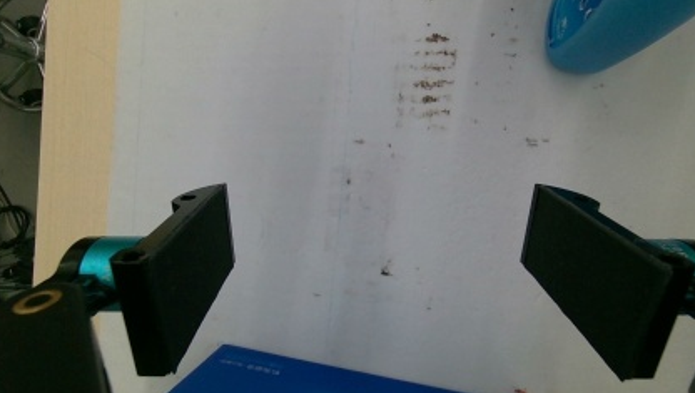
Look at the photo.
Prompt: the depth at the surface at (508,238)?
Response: about 26.7 cm

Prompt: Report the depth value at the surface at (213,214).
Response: about 9.5 cm

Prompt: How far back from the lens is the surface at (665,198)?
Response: about 25.2 cm

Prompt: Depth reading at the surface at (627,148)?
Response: about 25.4 cm

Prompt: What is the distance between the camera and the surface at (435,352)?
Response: about 27.8 cm

